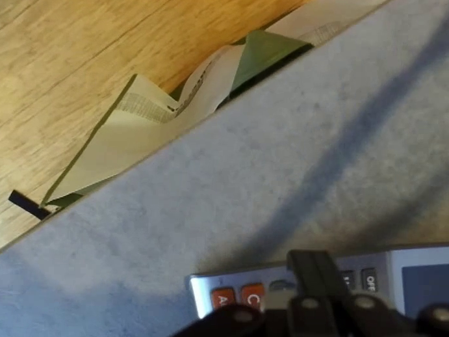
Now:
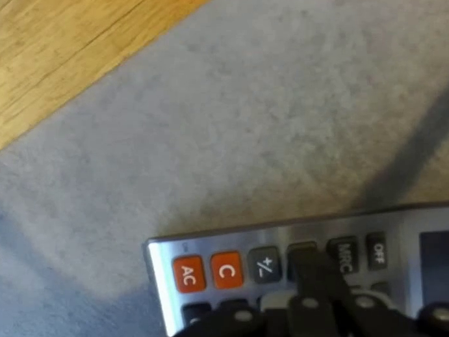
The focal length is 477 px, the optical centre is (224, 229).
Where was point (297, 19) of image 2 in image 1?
[311, 109]
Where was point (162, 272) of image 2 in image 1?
[201, 301]
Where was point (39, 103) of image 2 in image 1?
[49, 109]
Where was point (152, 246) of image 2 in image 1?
[193, 280]
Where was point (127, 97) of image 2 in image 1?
[177, 165]
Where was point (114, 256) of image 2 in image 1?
[162, 285]
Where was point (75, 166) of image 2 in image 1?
[134, 216]
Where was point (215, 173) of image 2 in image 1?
[244, 223]
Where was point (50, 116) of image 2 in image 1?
[116, 177]
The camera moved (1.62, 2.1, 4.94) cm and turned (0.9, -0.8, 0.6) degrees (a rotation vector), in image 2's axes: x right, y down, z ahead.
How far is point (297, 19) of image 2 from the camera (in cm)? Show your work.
In image 1: (311, 109)
Lens distortion: small
Without the rotation = (311, 109) rotated by (-0.9, 0.8, -0.6) degrees = (316, 116)
Parallax in y = 116 − 19 = 97 px
Pixels from centre = 116 − 229 = -113 px
Depth = (focal length × move down − pixels from centre × move ahead) / parallax = (477 × 2.1 − (-113) × 4.94) / 97 = (1001.7 − (-558.22)) / 97 = 1559.92 / 97 = 16.1 cm
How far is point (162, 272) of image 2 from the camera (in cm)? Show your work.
In image 1: (201, 301)
Lens distortion: small
Without the rotation = (201, 301) rotated by (-0.9, 0.8, -0.6) degrees = (208, 309)
Parallax in x = 208 − 162 = 46 px
Pixels from centre = 208 − 224 = -16 px
Depth = (focal length × move right − pixels from centre × move ahead) / parallax = (477 × 1.62 − (-16) × 4.94) / 46 = (772.74 − (-79.04)) / 46 = 851.78 / 46 = 18.5 cm
